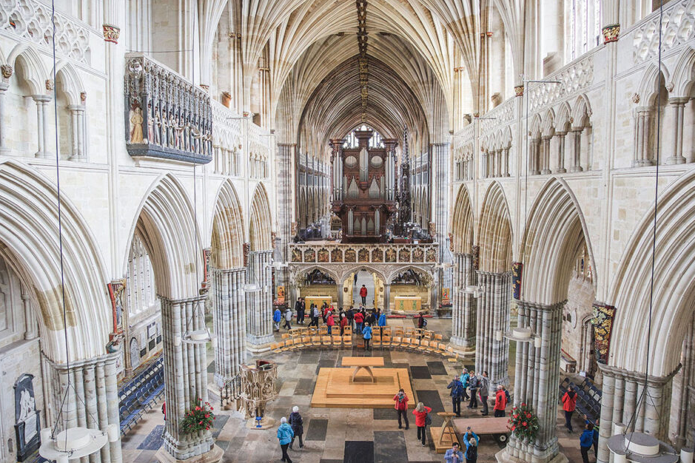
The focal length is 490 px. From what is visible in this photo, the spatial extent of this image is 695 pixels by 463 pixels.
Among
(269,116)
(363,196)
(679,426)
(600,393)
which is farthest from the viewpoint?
(363,196)

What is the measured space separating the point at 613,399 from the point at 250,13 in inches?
678

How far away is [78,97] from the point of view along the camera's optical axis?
8029 millimetres

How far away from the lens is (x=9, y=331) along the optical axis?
11446 mm

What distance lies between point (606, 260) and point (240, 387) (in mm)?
12114

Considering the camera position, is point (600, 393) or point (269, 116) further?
point (269, 116)

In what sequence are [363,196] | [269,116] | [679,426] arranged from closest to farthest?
[679,426] → [269,116] → [363,196]

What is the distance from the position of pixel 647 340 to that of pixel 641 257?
1.30m

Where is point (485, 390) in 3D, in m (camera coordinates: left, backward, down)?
(-4.24, -15.25, 4.92)

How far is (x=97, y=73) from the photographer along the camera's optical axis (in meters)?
8.56

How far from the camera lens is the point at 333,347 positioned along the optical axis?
22.2 metres

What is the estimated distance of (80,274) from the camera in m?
8.18

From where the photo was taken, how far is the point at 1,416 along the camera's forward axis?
11001 mm

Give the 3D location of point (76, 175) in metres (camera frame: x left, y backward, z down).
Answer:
(4.40, -7.96, -0.91)

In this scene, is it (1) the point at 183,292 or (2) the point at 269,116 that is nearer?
(1) the point at 183,292

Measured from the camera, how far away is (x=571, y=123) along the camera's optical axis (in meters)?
10.3

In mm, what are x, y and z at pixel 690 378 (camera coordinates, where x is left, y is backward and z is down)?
(-8295, -11973, 3549)

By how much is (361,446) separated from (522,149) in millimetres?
9043

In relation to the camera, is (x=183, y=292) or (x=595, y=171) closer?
(x=595, y=171)

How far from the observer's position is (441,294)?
28859 millimetres

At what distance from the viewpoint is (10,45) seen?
6433 mm

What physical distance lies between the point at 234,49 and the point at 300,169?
2223cm

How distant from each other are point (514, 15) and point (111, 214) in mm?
11160
